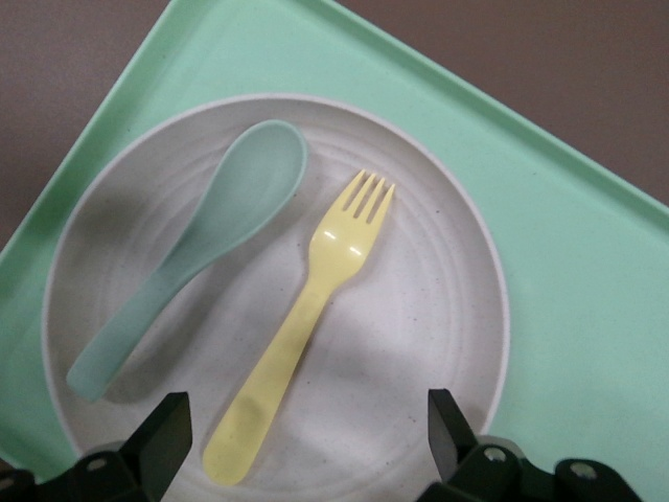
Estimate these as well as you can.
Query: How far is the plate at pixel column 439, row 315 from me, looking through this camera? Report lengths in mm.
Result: 191 millimetres
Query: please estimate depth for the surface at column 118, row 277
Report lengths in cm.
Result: 19.0 centimetres
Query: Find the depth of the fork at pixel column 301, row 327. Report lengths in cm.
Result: 18.8 centimetres
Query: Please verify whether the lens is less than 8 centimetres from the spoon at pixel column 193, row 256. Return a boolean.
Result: False
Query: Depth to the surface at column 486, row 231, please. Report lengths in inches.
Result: 6.7 inches
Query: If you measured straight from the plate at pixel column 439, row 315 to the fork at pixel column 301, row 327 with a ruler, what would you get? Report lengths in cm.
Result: 6.5 centimetres
